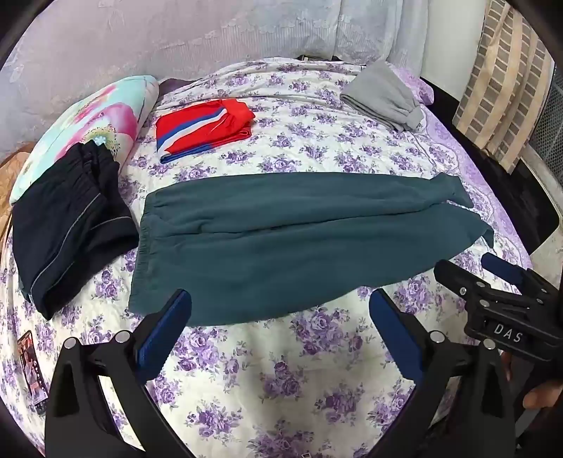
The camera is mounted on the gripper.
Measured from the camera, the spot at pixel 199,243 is 29cm away.
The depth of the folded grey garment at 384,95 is 52cm.
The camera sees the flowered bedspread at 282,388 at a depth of 19cm.
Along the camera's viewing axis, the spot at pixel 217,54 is 49cm out.
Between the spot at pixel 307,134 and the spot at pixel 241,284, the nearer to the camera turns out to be the spot at pixel 241,284.
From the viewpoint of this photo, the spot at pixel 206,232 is 30cm away.
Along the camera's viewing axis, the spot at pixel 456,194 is 39cm out.
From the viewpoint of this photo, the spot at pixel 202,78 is 54cm away.
